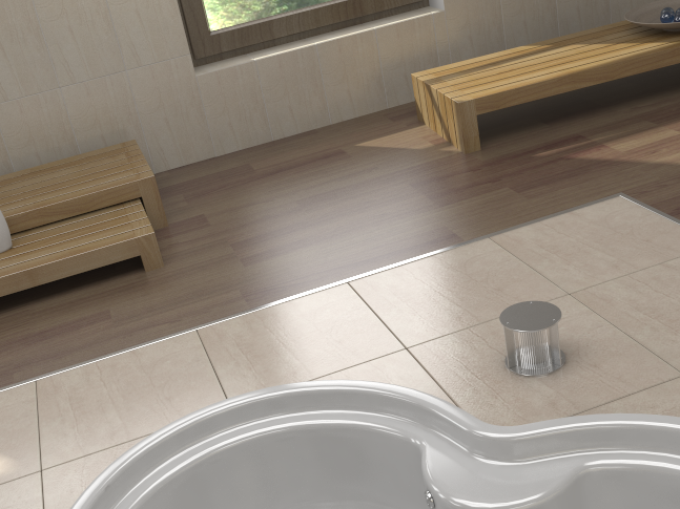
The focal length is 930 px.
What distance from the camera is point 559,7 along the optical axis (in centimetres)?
478

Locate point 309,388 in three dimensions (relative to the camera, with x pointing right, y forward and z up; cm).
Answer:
(-8, 240, -35)

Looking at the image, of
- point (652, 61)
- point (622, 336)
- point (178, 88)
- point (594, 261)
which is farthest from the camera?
point (178, 88)

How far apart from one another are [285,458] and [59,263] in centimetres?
126

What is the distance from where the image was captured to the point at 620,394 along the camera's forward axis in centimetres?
218

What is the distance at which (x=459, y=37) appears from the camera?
4.66 m

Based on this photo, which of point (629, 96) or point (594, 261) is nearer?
point (594, 261)

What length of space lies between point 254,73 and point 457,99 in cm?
107

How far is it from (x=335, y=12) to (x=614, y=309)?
2557 millimetres

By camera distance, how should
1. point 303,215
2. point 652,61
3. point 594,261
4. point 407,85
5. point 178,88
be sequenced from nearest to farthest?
point 594,261 → point 303,215 → point 652,61 → point 178,88 → point 407,85

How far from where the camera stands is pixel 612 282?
2660mm

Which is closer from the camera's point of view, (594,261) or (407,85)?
(594,261)

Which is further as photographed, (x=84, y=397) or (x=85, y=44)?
(x=85, y=44)

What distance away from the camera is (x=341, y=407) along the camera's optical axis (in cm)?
240

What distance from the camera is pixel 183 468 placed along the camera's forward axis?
7.59ft

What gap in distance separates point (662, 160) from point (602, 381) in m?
1.44

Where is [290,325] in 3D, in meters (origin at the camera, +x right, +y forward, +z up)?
(-0.15, 2.77, -0.21)

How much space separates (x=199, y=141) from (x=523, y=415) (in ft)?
8.71

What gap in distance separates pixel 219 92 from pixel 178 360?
6.48 feet

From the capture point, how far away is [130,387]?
2.61 metres

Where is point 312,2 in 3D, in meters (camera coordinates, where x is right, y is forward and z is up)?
(-0.13, 4.55, 1.23)

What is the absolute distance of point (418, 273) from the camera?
293cm

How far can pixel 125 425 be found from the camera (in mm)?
2432
